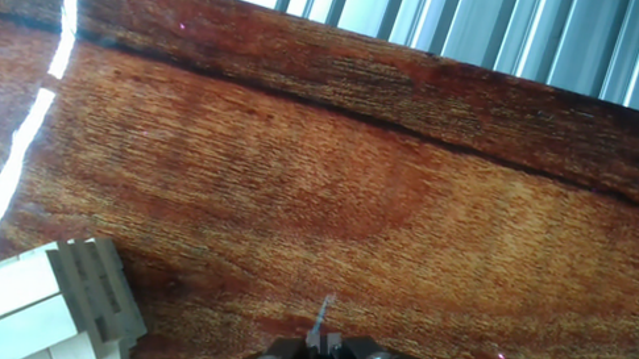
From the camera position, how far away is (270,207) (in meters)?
0.44

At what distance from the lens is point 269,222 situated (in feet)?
1.44

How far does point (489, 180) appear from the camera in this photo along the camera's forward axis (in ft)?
1.42

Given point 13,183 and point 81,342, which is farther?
point 13,183

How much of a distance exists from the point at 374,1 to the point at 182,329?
0.925 feet

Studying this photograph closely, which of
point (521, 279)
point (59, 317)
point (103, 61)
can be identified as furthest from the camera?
point (103, 61)

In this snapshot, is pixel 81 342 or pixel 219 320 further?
pixel 219 320

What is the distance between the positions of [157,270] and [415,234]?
0.629 ft

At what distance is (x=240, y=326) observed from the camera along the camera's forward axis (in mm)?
436

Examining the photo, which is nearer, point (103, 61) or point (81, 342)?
point (81, 342)

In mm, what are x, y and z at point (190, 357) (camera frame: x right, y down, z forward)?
(-94, 129, 436)

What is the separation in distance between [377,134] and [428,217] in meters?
0.07

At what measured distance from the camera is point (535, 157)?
16.98 inches

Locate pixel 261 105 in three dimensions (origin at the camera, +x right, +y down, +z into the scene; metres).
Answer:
(-0.043, -0.055, 0.446)

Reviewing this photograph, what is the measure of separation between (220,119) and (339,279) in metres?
0.15

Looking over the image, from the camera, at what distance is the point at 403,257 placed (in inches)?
17.00

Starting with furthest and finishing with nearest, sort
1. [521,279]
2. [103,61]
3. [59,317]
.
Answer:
1. [103,61]
2. [521,279]
3. [59,317]

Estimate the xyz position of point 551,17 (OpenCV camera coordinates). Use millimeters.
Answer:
(172, -120, 440)

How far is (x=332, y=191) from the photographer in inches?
17.26

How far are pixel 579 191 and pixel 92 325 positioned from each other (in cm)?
34.1

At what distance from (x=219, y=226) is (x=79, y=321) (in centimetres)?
12.1

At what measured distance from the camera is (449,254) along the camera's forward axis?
43.0cm

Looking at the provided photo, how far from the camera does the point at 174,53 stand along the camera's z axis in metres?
0.45
